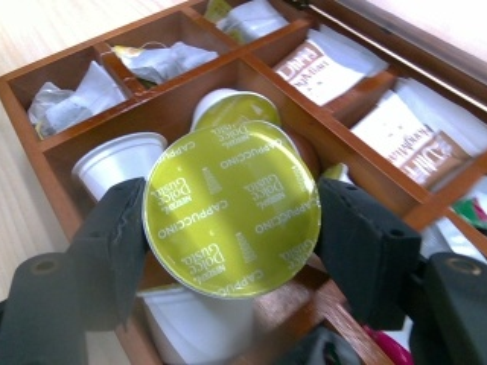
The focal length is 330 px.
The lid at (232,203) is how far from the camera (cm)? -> 9.1
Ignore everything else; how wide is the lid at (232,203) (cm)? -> 4.8
